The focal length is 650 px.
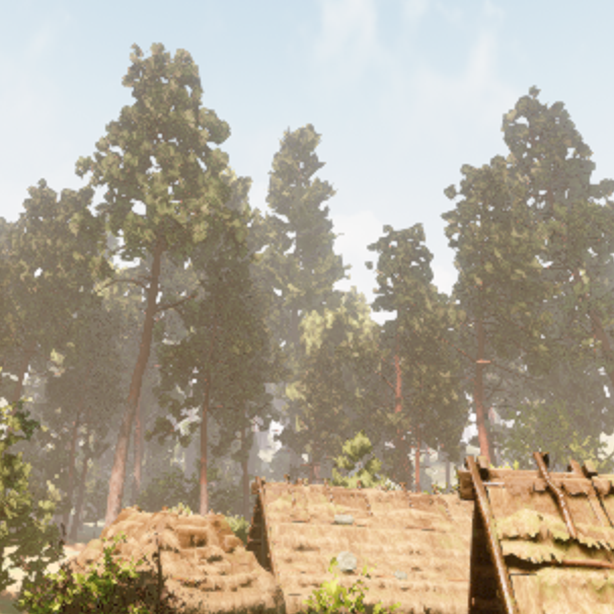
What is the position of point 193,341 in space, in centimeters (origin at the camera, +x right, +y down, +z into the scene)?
(-1178, 321, 6494)

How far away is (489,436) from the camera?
258 feet

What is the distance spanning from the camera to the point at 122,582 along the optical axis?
2351cm

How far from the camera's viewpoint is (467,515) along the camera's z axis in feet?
114

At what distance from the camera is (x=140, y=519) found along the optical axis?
1052 inches

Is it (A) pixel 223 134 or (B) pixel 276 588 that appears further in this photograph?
(A) pixel 223 134

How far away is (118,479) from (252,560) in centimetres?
3683

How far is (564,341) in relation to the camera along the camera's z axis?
83.9 metres

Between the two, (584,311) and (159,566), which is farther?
(584,311)

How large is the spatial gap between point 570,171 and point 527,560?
76.9 meters

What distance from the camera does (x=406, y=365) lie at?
70.6 m

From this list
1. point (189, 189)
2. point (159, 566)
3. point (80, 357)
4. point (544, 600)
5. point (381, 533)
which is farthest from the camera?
point (80, 357)

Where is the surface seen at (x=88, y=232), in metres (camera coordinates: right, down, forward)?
(-22.47, -7.70, 62.89)

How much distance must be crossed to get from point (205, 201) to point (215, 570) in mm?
44025

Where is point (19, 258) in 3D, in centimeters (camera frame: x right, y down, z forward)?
(-3207, -541, 6768)

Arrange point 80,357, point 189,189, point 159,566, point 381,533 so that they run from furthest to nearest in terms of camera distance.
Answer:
point 80,357 > point 189,189 > point 381,533 > point 159,566

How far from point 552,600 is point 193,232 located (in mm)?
51554

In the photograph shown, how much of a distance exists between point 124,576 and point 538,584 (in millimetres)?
14982

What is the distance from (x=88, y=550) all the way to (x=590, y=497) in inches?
807

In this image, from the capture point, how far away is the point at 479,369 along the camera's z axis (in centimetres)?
7249

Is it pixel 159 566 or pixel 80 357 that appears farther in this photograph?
pixel 80 357

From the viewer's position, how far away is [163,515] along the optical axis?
25999 mm

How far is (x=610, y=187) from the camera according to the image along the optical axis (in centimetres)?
8138
